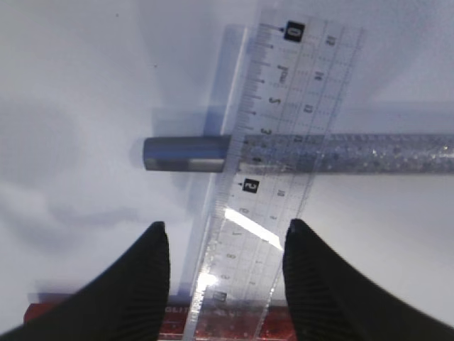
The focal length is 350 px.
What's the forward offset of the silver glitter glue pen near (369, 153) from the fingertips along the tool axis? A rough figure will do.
~5 millimetres

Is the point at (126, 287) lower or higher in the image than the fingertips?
lower

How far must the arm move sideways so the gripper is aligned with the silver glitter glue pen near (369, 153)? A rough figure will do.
right by 48 millimetres

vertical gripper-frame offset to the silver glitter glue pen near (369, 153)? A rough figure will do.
up by 26 millimetres

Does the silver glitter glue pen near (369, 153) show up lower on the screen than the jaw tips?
no

